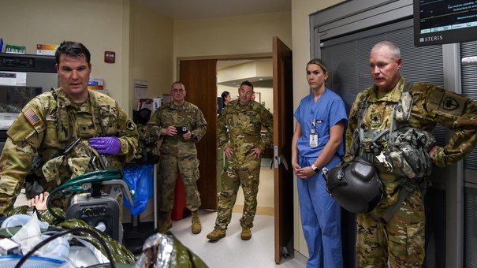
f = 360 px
nearer of the blue plastic bag and the woman in blue scrubs: woman in blue scrubs
the spot at 71,129 to the woman in blue scrubs near 312,184 dist (m): 1.69
straight-line distance the blue plastic bag near 139,186 to the soldier holding radio near 179,154 (m): 0.89
distance to the spot at 178,57 minus distance to the spot at 71,129 (m): 2.68
the spot at 178,57–the spot at 77,102 distance (m): 2.74
more remote of the spot at 77,102 and the soldier holding radio: soldier holding radio
